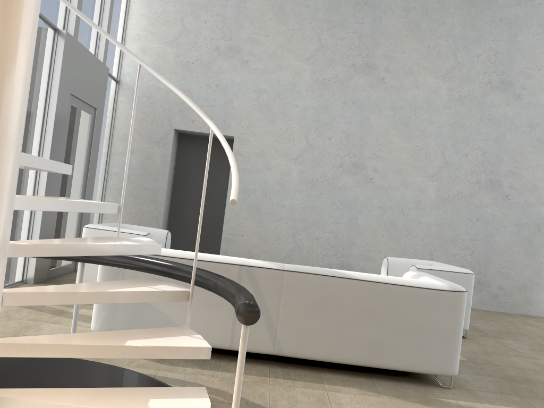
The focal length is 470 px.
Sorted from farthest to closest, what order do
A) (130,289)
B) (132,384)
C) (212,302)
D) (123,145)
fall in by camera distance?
(123,145) → (212,302) → (132,384) → (130,289)

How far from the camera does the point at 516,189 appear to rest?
7.01 metres

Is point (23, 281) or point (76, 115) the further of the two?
point (76, 115)

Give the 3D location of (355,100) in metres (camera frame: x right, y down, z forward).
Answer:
(1.25, -1.54, 7.01)

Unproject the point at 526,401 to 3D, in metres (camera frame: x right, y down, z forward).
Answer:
(1.72, 1.34, 3.19)

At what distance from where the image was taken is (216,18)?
23.0ft

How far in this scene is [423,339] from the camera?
3.24m

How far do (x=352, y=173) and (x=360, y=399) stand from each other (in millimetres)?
4491

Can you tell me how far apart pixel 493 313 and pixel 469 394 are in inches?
159

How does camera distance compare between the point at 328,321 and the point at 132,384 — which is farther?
the point at 328,321

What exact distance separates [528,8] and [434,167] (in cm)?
276

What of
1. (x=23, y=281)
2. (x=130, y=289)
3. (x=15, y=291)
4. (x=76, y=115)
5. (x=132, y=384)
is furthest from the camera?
(x=76, y=115)

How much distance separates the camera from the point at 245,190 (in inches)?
275

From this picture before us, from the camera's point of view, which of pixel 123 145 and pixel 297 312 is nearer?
pixel 297 312

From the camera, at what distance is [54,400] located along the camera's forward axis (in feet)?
6.27

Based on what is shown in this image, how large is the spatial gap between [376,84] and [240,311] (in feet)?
19.1

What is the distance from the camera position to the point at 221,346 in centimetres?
323

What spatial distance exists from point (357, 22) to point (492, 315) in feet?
15.2

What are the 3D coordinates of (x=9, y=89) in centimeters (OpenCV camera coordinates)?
(-102, -45, 184)

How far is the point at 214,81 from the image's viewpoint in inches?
276

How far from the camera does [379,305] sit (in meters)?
3.24

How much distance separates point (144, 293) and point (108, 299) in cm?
18

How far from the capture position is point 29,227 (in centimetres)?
494
